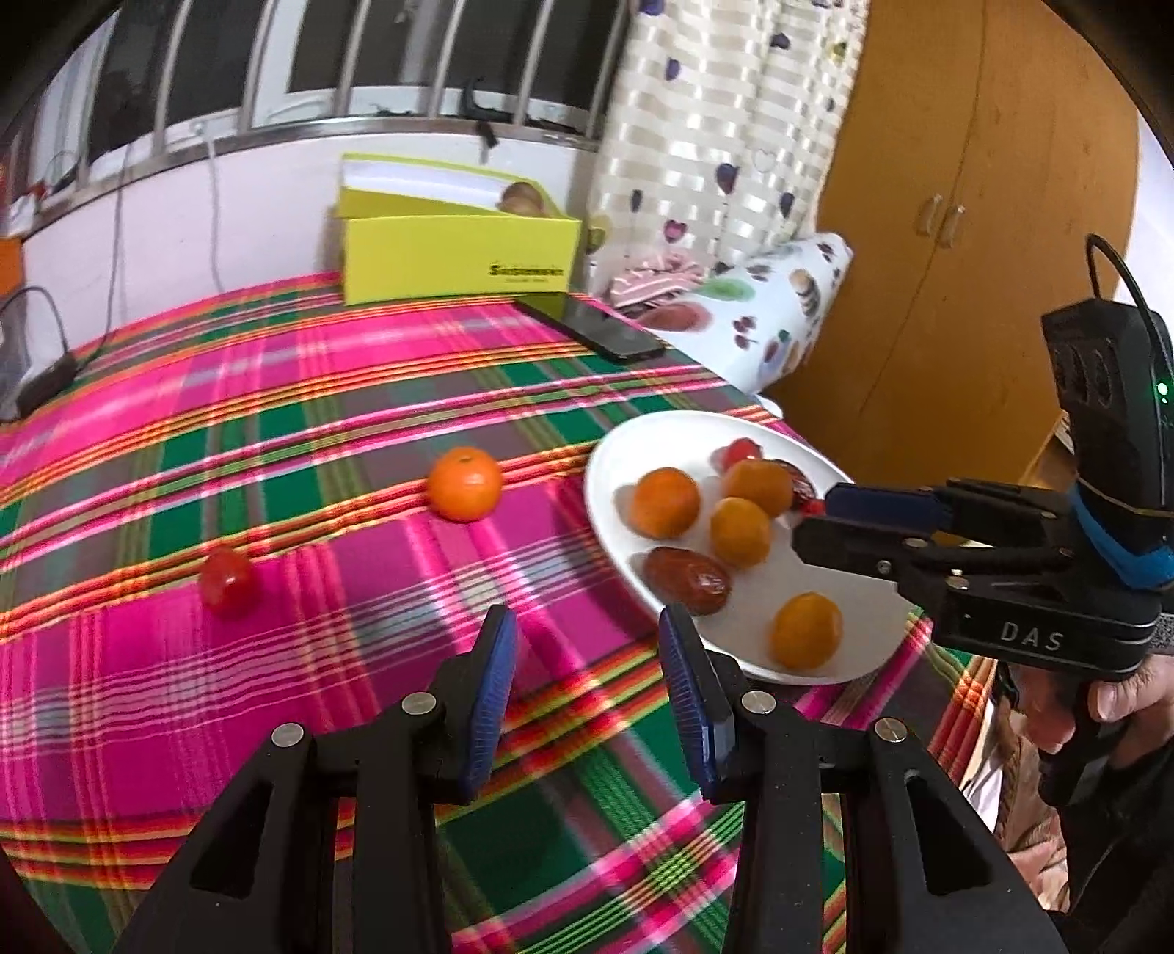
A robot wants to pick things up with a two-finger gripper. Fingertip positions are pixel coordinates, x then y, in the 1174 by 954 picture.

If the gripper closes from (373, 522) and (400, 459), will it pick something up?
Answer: No

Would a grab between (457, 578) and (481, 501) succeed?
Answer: No

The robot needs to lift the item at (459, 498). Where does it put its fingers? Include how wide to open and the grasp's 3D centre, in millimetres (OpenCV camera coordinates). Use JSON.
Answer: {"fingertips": [[404, 494], [524, 514]], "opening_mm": 60, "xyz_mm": [-59, 3, 213]}

